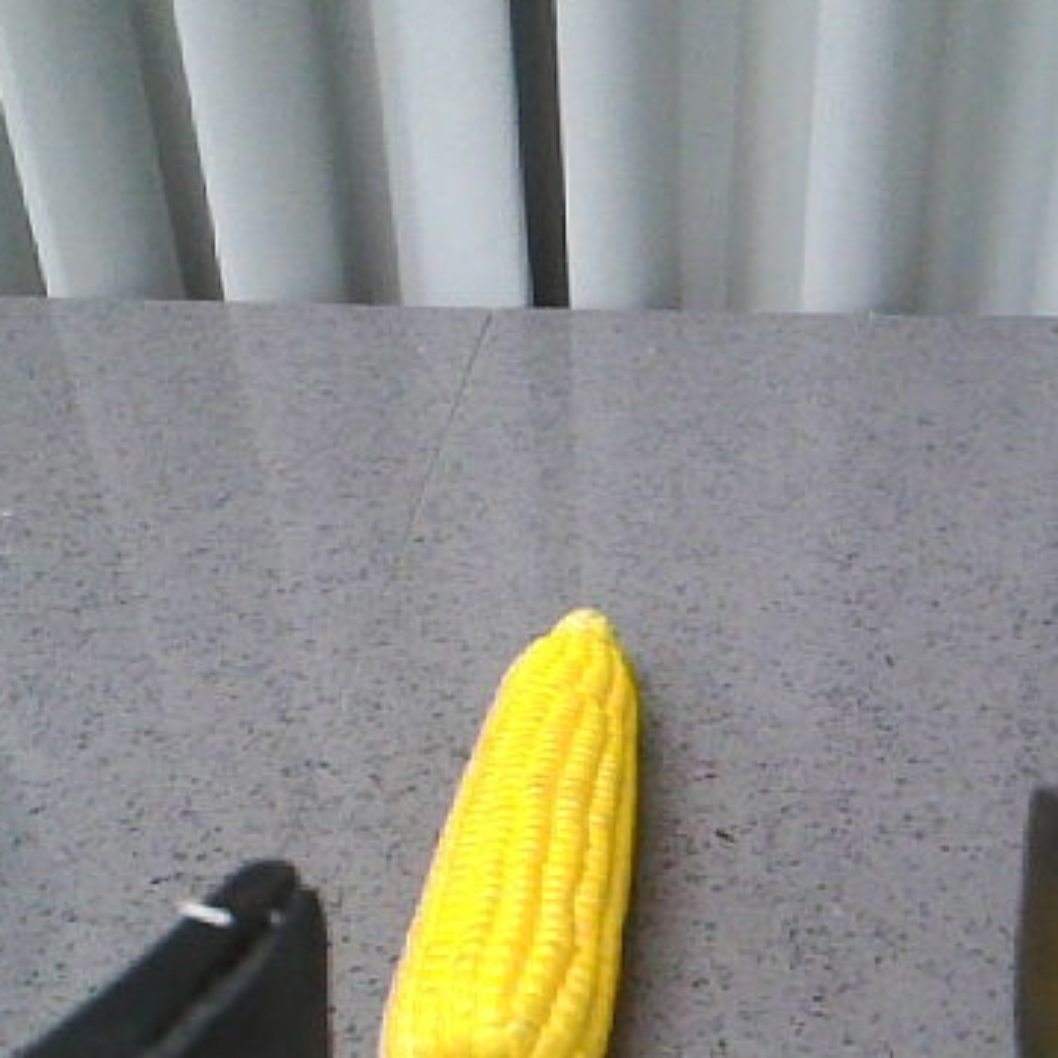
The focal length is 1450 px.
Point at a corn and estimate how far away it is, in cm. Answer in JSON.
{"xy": [496, 1027], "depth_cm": 30.4}
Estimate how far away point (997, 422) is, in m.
0.617
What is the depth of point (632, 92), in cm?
67.1
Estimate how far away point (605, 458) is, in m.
0.593
